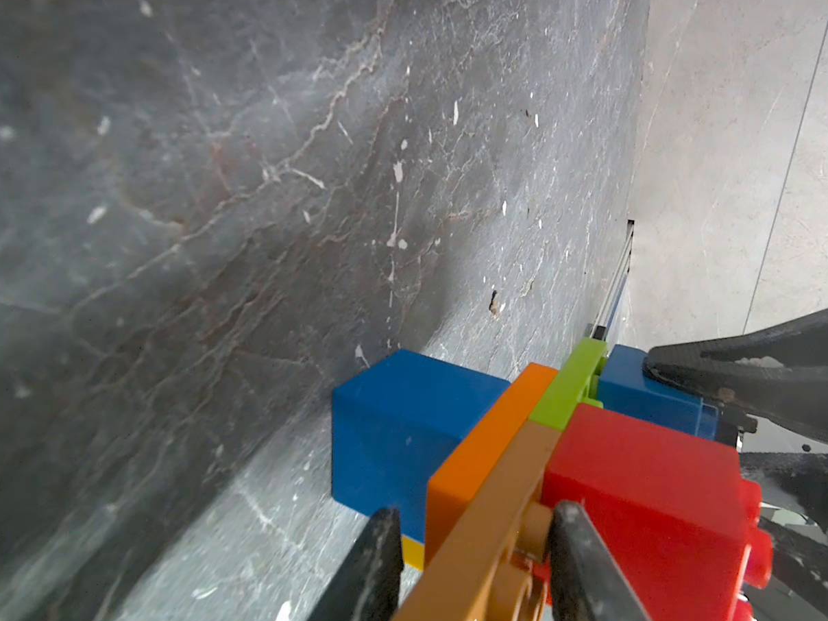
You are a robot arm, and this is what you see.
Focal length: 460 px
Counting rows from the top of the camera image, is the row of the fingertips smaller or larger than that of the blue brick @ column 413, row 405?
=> The row number is larger for the fingertips.
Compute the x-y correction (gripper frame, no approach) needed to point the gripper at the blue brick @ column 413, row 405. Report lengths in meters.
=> Correction is 0.015m left and 0.009m up.
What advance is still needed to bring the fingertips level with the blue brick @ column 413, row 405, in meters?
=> 0.028m more.
